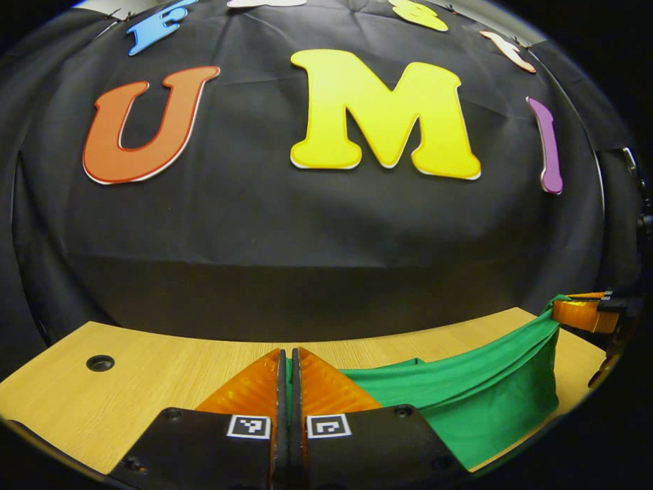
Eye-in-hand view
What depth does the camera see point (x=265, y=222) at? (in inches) approx. 12.8in
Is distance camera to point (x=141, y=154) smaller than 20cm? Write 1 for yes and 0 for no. 0
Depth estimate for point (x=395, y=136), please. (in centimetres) approx. 33.3cm
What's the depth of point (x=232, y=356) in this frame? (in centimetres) approx. 32.6cm
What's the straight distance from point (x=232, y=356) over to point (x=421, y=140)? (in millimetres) approx. 546mm
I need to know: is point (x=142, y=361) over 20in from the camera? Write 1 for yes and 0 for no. 0
